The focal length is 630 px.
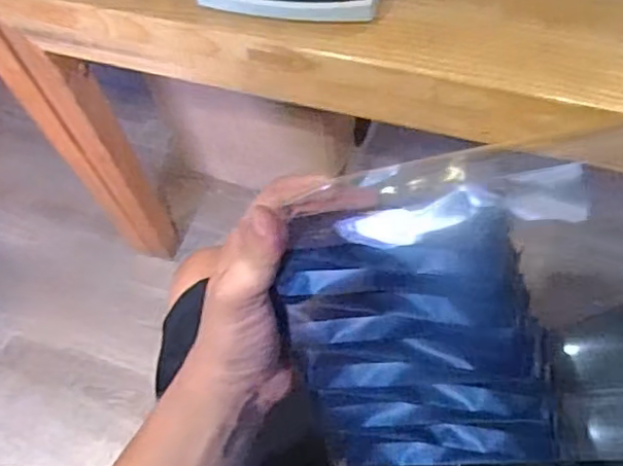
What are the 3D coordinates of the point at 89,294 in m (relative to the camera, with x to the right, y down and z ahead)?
(-0.444, 0.119, 1.349)

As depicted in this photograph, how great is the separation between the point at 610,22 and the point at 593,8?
0.073ft

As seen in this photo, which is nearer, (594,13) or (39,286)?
(594,13)

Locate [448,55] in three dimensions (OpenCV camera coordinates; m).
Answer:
(0.137, -0.178, 0.610)

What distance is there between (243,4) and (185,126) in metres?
0.672

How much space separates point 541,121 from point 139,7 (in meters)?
0.436

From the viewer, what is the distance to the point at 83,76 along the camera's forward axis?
0.881m

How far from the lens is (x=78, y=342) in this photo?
129.8 centimetres

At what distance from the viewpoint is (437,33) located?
2.038 feet

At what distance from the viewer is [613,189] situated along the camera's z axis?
1258 mm

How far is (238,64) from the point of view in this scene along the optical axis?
68.0cm

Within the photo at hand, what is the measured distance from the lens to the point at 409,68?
60.8 cm

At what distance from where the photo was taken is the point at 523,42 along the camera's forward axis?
1.988ft

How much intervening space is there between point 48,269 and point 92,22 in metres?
0.744

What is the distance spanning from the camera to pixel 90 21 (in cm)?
70.3

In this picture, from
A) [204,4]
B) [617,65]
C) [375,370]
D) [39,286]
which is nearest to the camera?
[375,370]

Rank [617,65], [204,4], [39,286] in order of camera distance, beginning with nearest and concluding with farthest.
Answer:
[617,65]
[204,4]
[39,286]

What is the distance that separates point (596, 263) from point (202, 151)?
85.7 centimetres

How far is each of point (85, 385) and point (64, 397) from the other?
4.3 centimetres

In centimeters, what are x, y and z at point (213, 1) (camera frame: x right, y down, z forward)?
(-10.0, -24.0, 64.5)

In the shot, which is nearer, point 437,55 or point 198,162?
point 437,55

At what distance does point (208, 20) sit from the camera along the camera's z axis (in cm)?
65.8

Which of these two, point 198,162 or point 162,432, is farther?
point 198,162
